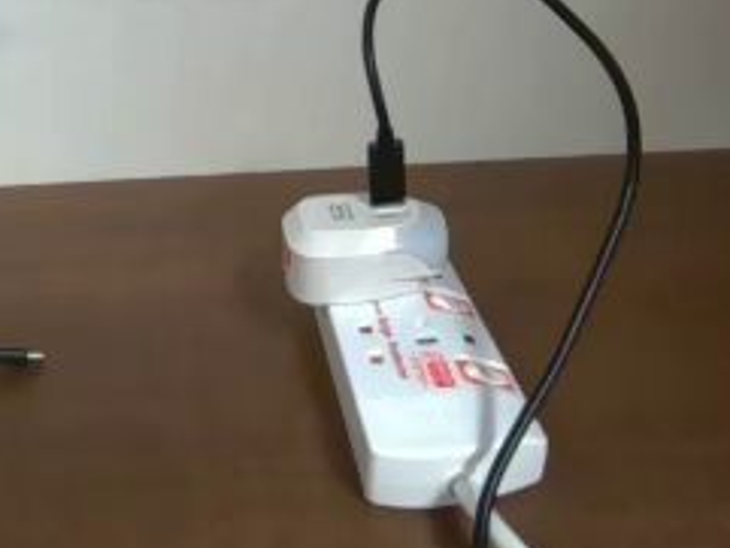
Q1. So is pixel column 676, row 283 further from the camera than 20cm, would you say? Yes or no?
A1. yes

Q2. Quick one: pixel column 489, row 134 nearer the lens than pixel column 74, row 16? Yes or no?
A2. no

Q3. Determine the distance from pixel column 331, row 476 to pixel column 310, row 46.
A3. roughly 30.3cm

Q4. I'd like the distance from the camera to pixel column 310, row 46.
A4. roughly 59.2cm

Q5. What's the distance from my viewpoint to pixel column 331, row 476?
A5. roughly 37.3cm

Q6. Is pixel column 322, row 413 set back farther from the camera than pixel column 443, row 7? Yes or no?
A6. no

